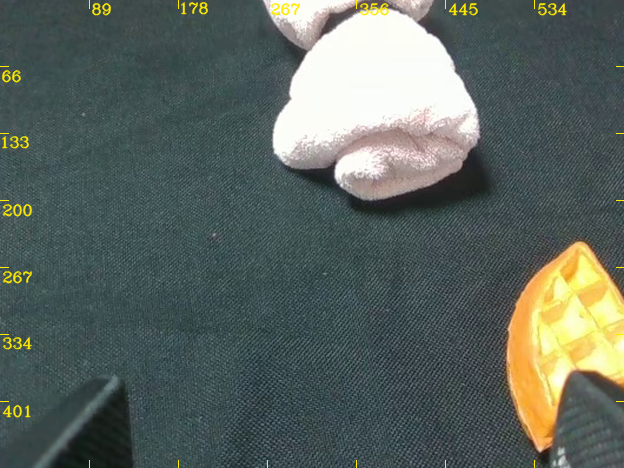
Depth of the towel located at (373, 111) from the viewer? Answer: approx. 36.2 cm
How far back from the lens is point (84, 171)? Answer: approx. 41.7 cm
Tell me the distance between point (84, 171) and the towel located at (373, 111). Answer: approx. 17.4 cm
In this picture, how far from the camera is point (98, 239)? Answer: approx. 39.3 cm
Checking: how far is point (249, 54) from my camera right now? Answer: approx. 46.4 cm
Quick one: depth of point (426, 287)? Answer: approx. 37.4 cm
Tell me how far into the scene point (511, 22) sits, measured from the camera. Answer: approx. 47.4 cm
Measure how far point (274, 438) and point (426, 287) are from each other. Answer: approx. 11.0 cm
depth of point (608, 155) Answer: approx. 41.6 cm
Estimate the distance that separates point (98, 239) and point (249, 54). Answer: approx. 15.8 cm
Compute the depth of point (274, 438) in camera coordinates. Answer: approx. 33.4 cm
